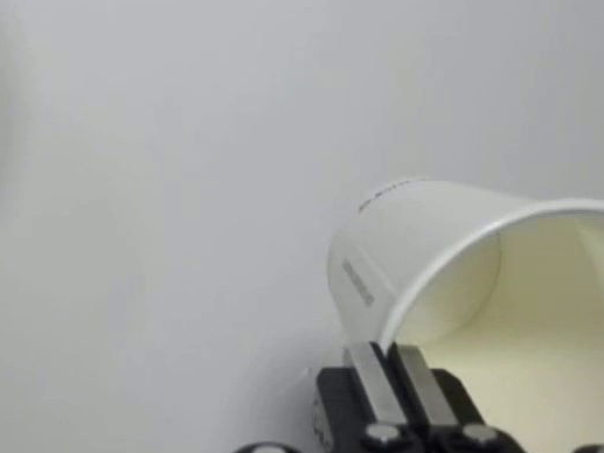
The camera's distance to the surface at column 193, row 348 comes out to 45.3 centimeters.
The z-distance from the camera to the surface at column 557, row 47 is 43.8 centimeters.
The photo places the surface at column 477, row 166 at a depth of 45.1 centimeters.
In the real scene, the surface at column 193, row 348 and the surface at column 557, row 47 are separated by 25.3 centimeters, point to point.
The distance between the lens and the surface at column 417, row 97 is 43.2 centimeters.
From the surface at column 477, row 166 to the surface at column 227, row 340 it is 16.9 centimeters.
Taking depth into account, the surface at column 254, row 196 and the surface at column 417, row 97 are 9.9 centimeters apart.
